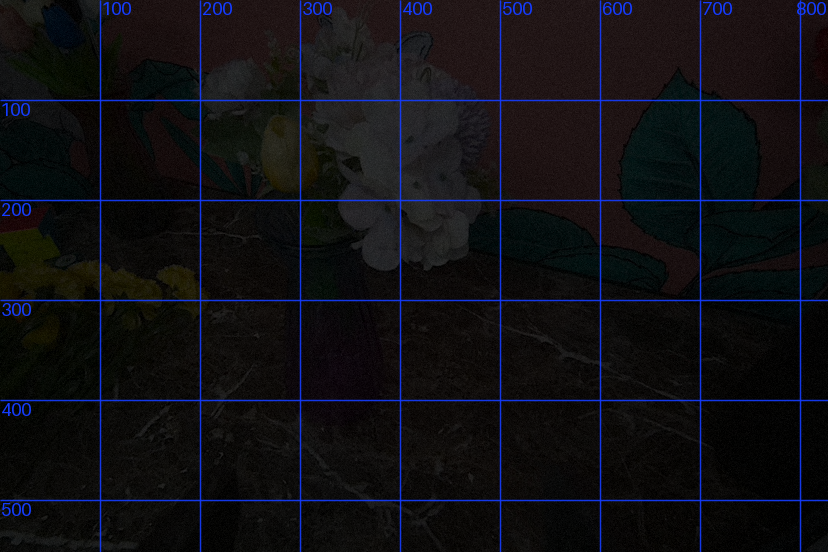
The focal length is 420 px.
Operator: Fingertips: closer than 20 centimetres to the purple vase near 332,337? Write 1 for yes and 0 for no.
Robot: 0
